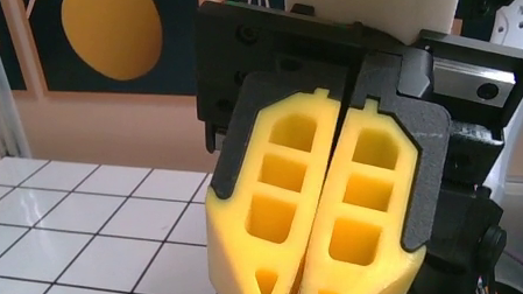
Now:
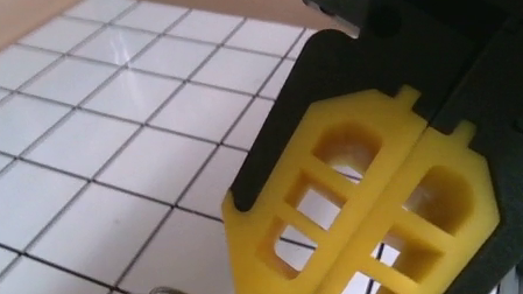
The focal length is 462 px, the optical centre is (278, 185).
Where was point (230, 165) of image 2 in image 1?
out of view
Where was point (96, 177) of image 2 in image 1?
out of view
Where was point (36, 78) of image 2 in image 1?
out of view
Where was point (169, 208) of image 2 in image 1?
out of view
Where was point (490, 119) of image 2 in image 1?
moved
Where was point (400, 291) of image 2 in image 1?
moved
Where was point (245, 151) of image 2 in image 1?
out of view
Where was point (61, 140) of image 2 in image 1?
out of view
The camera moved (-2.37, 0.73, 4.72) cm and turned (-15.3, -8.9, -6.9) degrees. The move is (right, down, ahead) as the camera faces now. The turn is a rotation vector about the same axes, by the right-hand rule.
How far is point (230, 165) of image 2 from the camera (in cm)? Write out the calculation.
In image 1: out of view, so can't triangulate
Depth ≈ 49.1 cm
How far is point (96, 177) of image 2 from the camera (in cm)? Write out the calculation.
In image 1: out of view, so can't triangulate
Depth ≈ 47.9 cm
